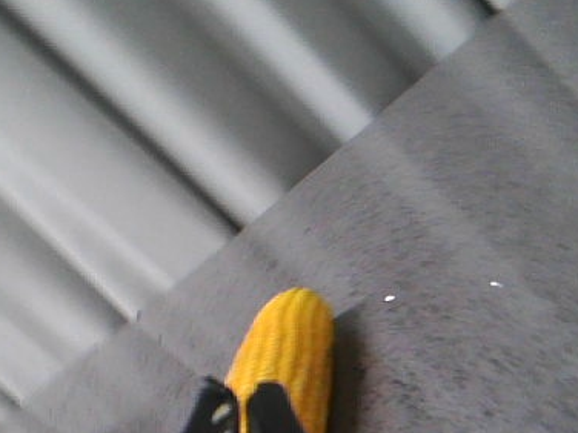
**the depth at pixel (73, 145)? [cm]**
67.6 centimetres.

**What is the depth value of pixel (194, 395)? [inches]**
19.3 inches.

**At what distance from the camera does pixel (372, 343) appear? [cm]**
37.5 centimetres.

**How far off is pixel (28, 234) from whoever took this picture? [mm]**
752 millimetres.

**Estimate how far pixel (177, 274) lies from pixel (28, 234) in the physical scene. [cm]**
16.2 centimetres.

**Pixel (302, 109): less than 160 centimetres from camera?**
Yes.

